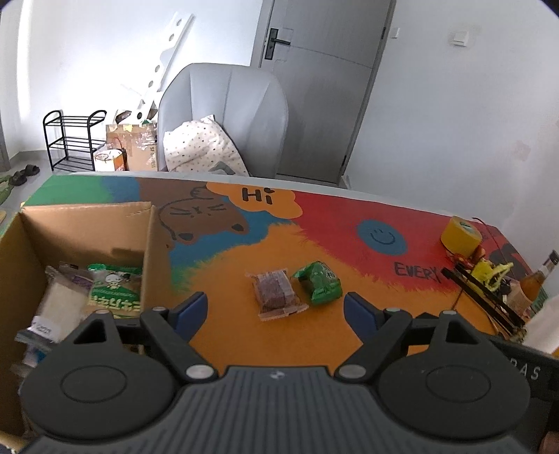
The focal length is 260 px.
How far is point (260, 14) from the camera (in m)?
1.243
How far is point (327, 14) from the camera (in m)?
1.251
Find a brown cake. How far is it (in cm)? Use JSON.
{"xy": [278, 292], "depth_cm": 26.2}
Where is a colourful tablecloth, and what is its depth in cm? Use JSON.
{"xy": [245, 335], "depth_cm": 24.3}
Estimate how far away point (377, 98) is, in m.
1.535
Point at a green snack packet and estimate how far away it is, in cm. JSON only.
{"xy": [319, 284], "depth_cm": 27.2}
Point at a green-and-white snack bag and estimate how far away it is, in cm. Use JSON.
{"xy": [115, 290], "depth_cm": 18.0}
